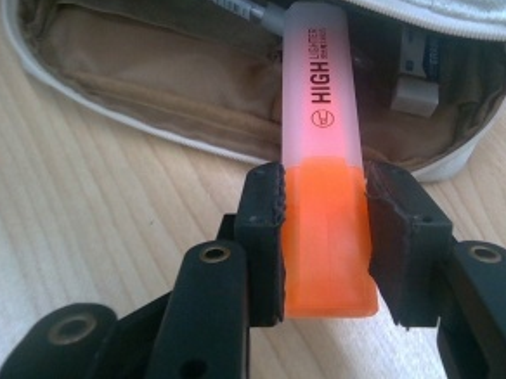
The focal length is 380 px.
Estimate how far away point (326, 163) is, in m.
0.09
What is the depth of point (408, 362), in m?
0.13
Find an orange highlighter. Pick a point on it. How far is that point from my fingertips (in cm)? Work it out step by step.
Where the fingertips would meet: pixel (322, 192), depth ≈ 11.2 cm
Orange highlighter: pixel (326, 244), depth ≈ 8.2 cm
Ahead = object depth − fingertip depth = 8.2 − 11.2 = -3.0 cm
Right of the fingertips ≈ -0.1 cm
Down from the fingertips ≈ 1.0 cm
Distance = √(ahead² + right² + down²) = √((-3.0)² + (-0.1)² + 1.0²) = 3.2 cm
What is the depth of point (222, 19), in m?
0.18
